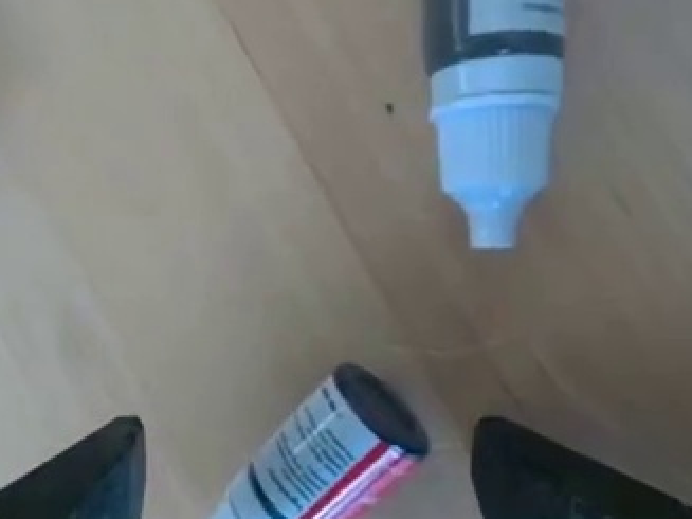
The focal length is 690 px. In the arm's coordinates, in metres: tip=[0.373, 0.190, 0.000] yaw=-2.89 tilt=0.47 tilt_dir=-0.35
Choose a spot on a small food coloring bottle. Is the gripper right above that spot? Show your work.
Small food coloring bottle: at (310, 486)
Going straight down, the gripper lands at: (327, 450)
Gap right in the image ≈ 0.000 m
Gap up in the image ≈ -0.003 m
Image right, in the arm's axes = (cos(yaw), sin(yaw)) = (cos(-2.89), sin(-2.89)) = (-0.969, -0.249)
Image up, in the arm's axes = (-sin(yaw), cos(yaw)) = (0.249, -0.969)
Move = gap right × image right + gap up × image up = 0.000 × (-0.969, -0.249) + (-0.003) × (0.249, -0.969) = (-0.001, 0.003) m
Goal = tip + move = (0.373, 0.190) + (-0.001, 0.003) = (0.372, 0.193) m
Length of the move = √((-0.001)² + 0.003²) = 0.003 m
Lined up (within 0.02 m)? 0.003 < 0.02, so yes
